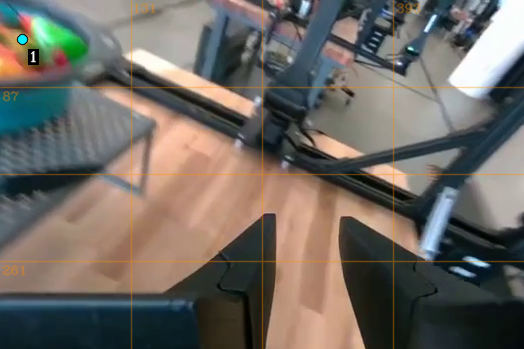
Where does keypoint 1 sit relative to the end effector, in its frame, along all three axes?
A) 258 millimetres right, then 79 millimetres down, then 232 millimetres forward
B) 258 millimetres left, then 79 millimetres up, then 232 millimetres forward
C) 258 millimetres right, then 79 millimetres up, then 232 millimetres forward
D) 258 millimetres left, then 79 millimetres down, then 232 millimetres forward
B)
